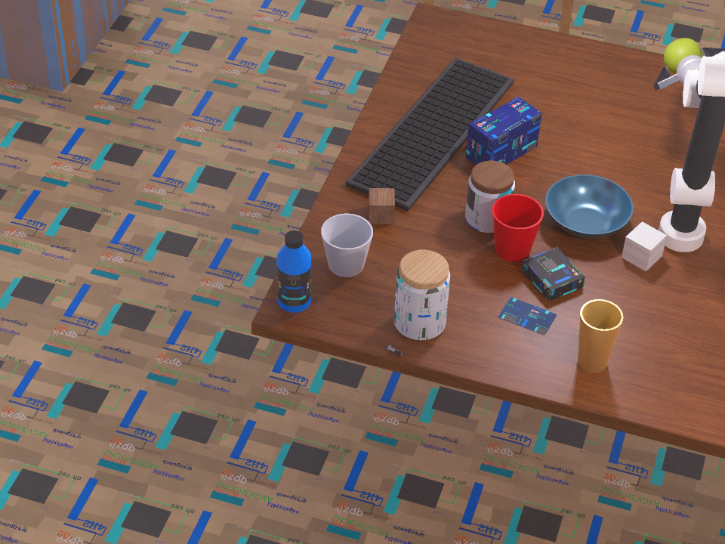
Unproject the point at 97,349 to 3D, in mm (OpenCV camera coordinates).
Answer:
(-588, 172, 3471)

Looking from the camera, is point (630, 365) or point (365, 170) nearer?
point (630, 365)

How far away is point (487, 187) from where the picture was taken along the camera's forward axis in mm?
2701

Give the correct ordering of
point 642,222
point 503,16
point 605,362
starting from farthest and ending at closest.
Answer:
point 503,16 → point 642,222 → point 605,362

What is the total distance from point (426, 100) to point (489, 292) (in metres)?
0.504

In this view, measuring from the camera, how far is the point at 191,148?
12.983ft

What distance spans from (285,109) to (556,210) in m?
1.422

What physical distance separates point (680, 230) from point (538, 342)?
356 millimetres

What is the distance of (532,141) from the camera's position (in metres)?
2.922

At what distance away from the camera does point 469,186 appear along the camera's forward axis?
2.734m

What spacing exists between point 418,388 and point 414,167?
2.315 feet

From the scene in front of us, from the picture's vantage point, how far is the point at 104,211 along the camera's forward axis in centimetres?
378.4

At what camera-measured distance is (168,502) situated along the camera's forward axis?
3.183 metres

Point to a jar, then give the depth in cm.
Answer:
(421,295), 250.8 cm

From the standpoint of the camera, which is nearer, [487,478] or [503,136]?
[503,136]

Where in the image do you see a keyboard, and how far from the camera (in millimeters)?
[430, 132], 2943 millimeters

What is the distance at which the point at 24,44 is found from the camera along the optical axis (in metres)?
4.021

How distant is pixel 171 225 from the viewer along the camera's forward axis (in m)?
3.757

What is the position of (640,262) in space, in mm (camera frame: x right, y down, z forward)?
(484, -16, 2717)
